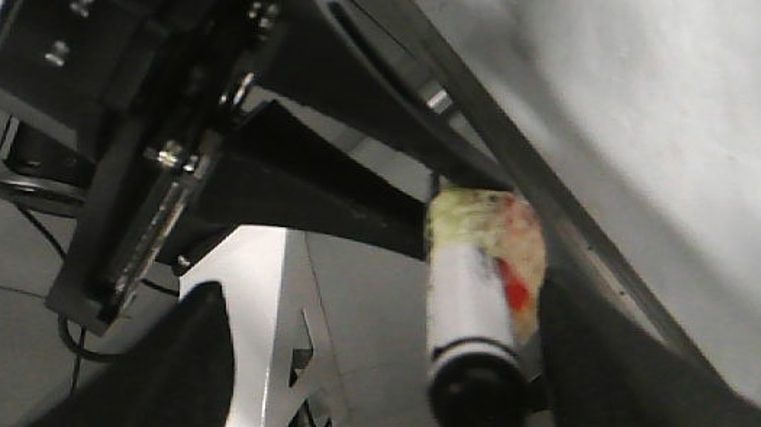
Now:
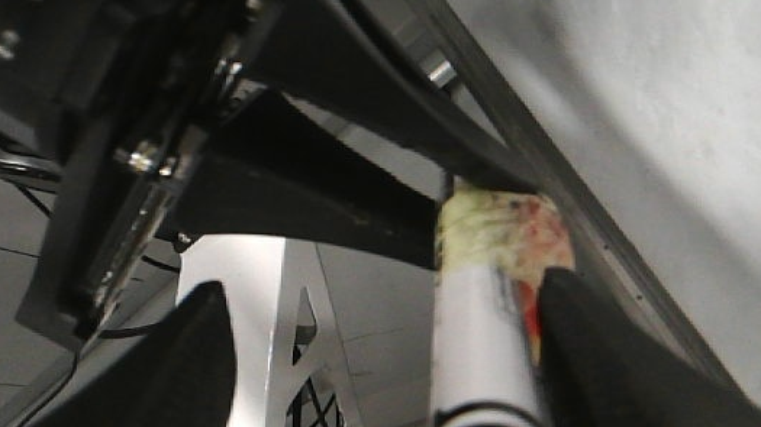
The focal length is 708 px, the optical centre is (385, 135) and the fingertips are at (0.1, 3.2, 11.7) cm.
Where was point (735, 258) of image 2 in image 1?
[706, 248]
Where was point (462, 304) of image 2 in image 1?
[451, 272]
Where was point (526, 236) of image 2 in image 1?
[504, 224]
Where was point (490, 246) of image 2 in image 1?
[473, 231]
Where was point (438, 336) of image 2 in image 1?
[432, 297]
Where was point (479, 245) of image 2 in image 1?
[462, 230]
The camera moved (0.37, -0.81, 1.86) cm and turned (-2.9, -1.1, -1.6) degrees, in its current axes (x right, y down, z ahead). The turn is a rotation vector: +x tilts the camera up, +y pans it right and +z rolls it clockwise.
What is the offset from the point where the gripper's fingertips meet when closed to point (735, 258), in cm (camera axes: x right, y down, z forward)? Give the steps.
In image 1: (706, 248)
Lens distortion: small
With the camera's turn undone = (706, 248) rotated by (2.9, 1.1, 1.6) degrees = (717, 221)
Shift in y = 221 - 258 = -37 px
Pixels from centre = 221 - 135 = 86 px
Depth = (focal length * move down - pixels from centre * move ahead) / shift = (708 * (-0.81) - 86 * 1.86) / (-37) = (-573.48 - 159.96) / (-37) = -733.44 / (-37) = 19.8 cm
Right of the camera = (x - centre x) * depth / focal length = (735 - 385) * 19.8 / 708 = 9.8 cm
Down from the camera = (y - centre y) * depth / focal length = (258 - 135) * 19.8 / 708 = 3.4 cm
Offset = (right, down, depth) - fingertips = (9.8, 3.4, 19.8) - (0.1, 3.2, 11.7) = (9.7, 0.2, 8.1) cm
Between the fingers? no
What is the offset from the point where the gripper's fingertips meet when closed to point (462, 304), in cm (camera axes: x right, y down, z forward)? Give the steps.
In image 1: (451, 272)
Lens distortion: small
With the camera's turn undone = (451, 272) rotated by (2.9, 1.1, 1.6) degrees = (461, 237)
Shift in y = 237 - 304 = -67 px
Pixels from centre = 237 - 135 = 102 px
Depth = (focal length * move down - pixels from centre * move ahead) / shift = (708 * (-0.81) - 102 * 1.86) / (-67) = (-573.48 - 189.72) / (-67) = -763.2 / (-67) = 11.4 cm
Right of the camera = (x - centre x) * depth / focal length = (462 - 385) * 11.4 / 708 = 1.2 cm
Down from the camera = (y - centre y) * depth / focal length = (304 - 135) * 11.4 / 708 = 2.7 cm
Offset = (right, down, depth) - fingertips = (1.2, 2.7, 11.4) - (0.1, 3.2, 11.7) = (1.1, -0.5, -0.3) cm
Between the fingers? yes
